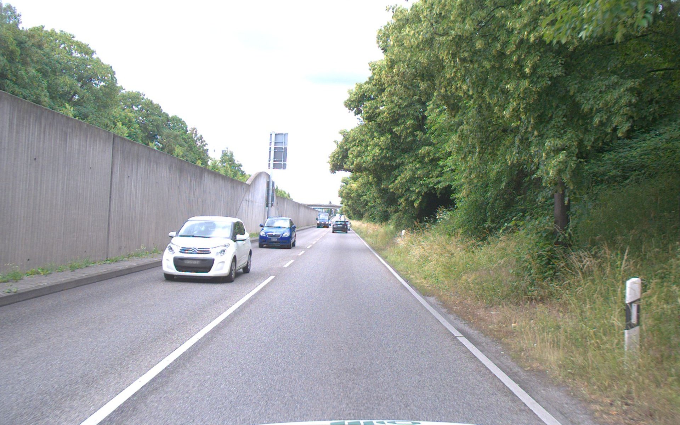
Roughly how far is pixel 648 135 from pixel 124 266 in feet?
52.9

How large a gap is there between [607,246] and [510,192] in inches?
295

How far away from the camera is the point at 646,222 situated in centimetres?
1145

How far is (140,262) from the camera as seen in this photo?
16.1 meters

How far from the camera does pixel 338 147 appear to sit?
101 ft

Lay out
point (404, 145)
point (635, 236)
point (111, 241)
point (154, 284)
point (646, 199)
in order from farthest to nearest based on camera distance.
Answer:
1. point (404, 145)
2. point (111, 241)
3. point (154, 284)
4. point (646, 199)
5. point (635, 236)

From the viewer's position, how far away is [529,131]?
31.5 feet

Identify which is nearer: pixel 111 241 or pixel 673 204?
pixel 673 204

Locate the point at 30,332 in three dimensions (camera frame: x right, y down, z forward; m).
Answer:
(-3.89, 1.45, 7.06)

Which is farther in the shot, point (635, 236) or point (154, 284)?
point (154, 284)

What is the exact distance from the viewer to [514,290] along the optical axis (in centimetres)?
1059

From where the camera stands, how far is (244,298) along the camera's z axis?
10.8 m

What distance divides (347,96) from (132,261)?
60.3 ft

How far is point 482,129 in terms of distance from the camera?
12661 millimetres

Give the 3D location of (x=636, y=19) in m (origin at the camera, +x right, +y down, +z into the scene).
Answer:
(2.20, -1.37, 4.33)

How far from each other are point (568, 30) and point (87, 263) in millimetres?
11852

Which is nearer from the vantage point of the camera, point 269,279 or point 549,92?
point 549,92

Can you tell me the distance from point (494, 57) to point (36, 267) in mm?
9754

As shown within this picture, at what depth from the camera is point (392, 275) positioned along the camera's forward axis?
55.7ft

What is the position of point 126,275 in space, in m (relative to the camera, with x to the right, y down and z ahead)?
(-5.32, 1.54, 13.90)

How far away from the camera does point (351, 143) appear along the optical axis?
30.7m

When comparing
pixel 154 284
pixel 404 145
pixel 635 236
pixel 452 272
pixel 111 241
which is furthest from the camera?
pixel 404 145

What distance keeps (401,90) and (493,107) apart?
2.25 meters
